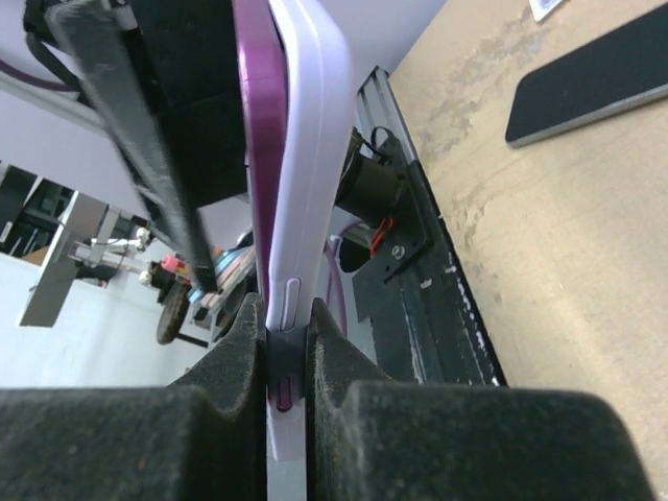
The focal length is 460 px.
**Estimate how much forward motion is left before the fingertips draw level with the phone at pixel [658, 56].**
0.195 m

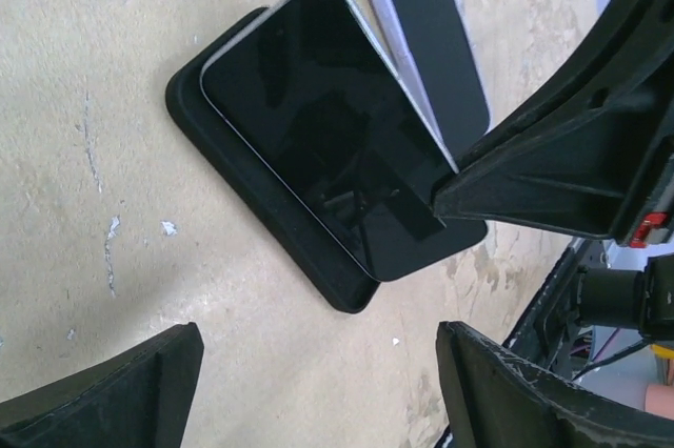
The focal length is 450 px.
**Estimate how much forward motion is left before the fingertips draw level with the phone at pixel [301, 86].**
0.092 m

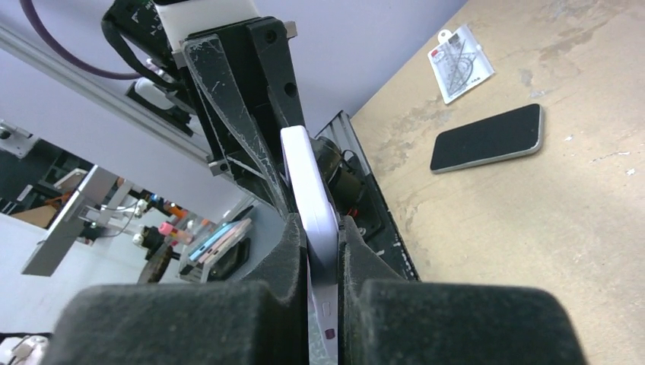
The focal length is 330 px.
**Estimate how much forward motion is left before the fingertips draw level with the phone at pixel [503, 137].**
0.220 m

